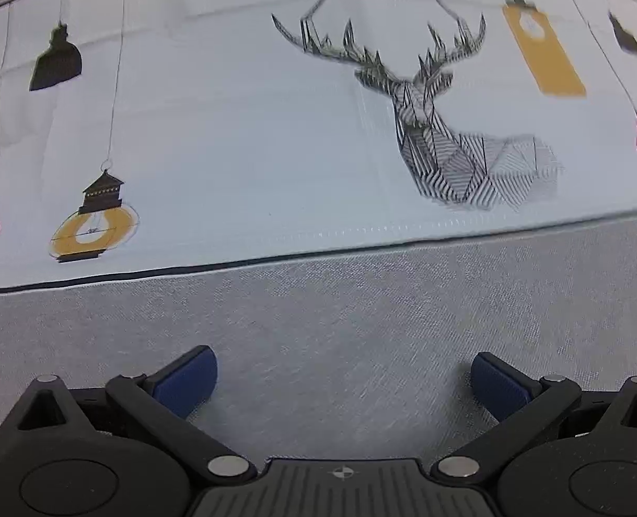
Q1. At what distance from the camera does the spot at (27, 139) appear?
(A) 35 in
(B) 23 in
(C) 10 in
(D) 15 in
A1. C

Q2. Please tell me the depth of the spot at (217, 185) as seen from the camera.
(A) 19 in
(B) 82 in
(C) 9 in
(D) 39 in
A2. C

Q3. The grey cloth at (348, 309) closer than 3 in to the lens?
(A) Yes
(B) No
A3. B

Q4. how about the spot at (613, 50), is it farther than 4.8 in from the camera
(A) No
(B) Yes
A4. B

